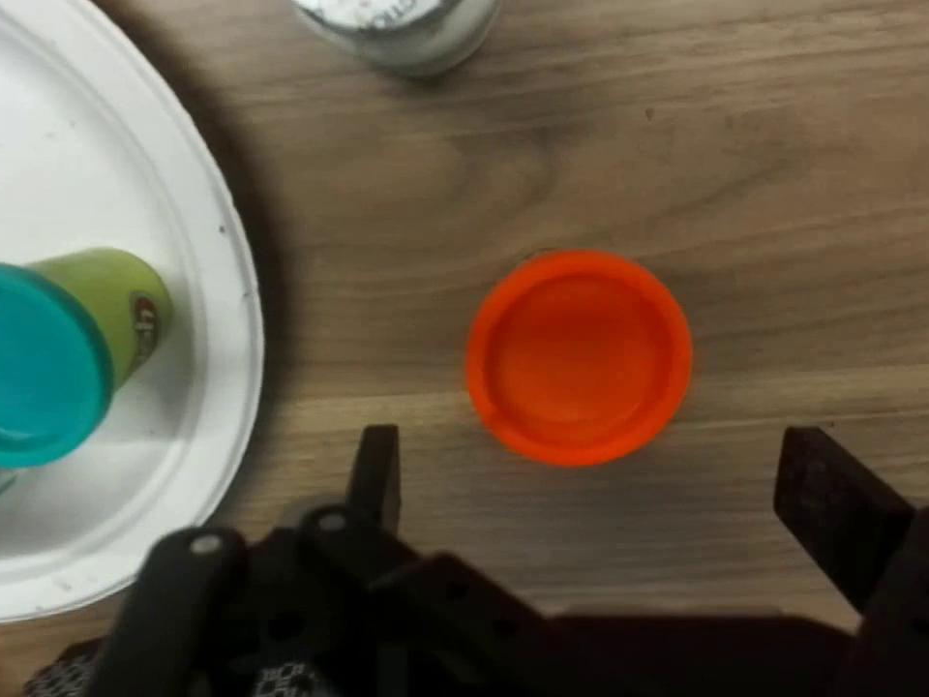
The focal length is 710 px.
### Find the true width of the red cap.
2.0 in

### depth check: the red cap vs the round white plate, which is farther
The round white plate

